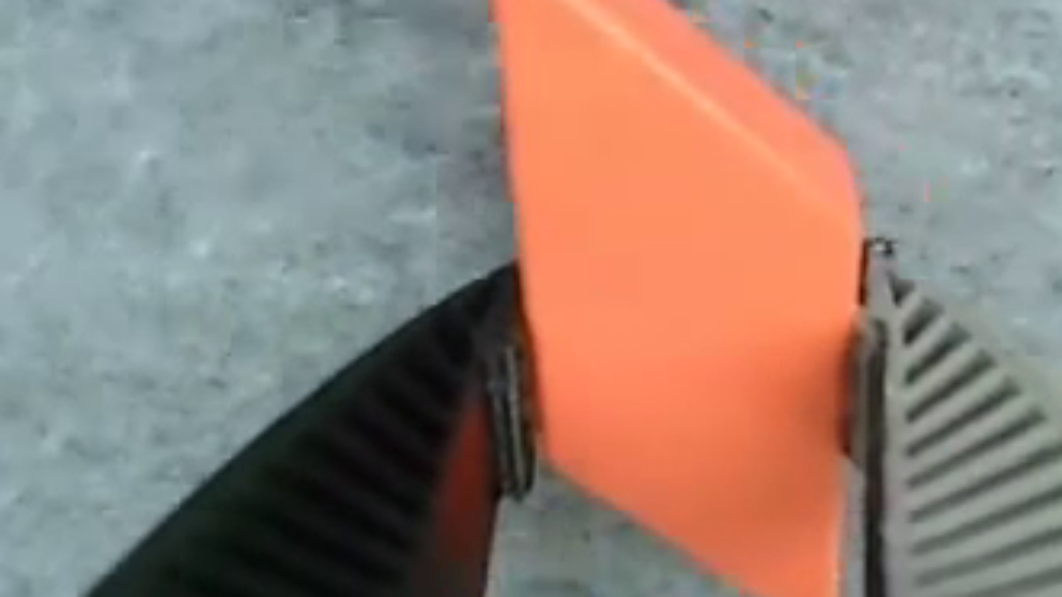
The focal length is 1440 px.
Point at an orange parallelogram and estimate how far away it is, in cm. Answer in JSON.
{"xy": [688, 213], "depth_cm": 11.6}
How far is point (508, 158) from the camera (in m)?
0.117
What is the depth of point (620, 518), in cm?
15.1
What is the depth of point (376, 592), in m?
0.091
